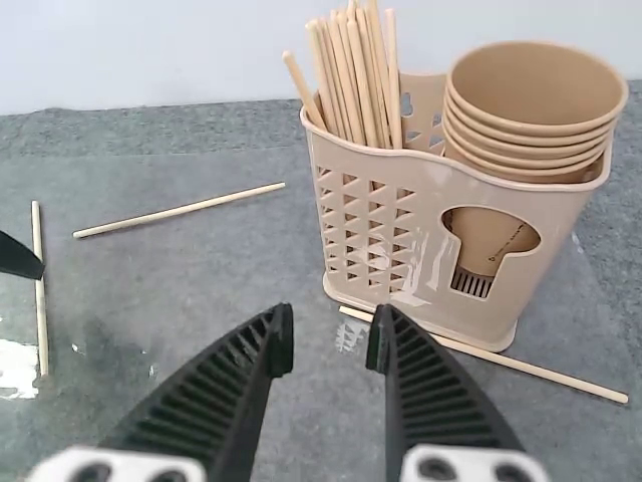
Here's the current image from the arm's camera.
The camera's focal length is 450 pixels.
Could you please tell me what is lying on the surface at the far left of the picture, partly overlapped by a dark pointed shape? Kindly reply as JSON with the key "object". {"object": "thin stick"}
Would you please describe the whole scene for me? A beige holder stands on a worn grey surface, with a bundle of thin sticks in one side and a stack of round cups in the other. A few more sticks lie loose around it. Dark gripper fingers reach in from the bottom of the view, and the background is a pale wall.
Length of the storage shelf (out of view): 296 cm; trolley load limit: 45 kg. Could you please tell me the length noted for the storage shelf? The storage shelf is noted as 296 cm long.
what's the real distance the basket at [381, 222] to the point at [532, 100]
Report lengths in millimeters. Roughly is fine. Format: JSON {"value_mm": 99}
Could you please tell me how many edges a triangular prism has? A triangular prism has nine edges.
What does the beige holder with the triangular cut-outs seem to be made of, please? Molded plastic, it seems.
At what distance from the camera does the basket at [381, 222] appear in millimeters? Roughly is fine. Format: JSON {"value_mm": 258}
